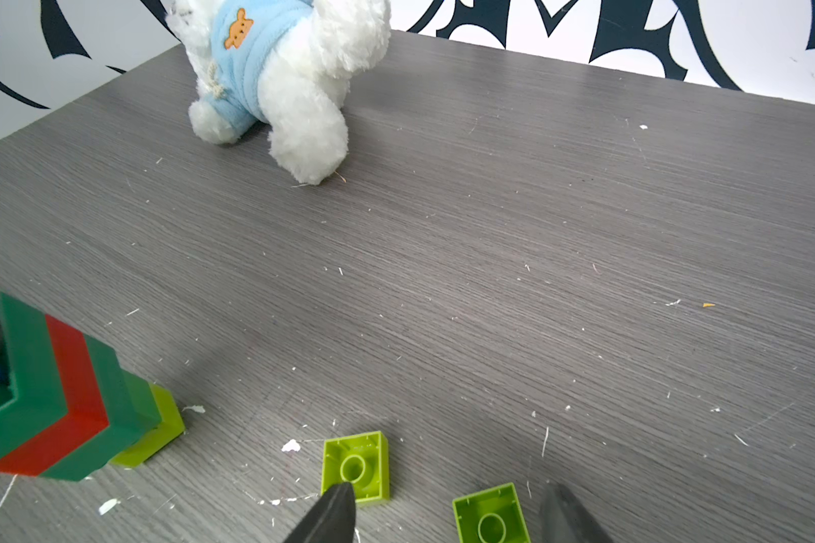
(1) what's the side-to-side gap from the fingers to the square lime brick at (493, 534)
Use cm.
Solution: Right by 1.8 centimeters.
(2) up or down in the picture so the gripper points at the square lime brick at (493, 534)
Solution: Down.
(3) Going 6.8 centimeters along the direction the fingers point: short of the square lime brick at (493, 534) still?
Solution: No.
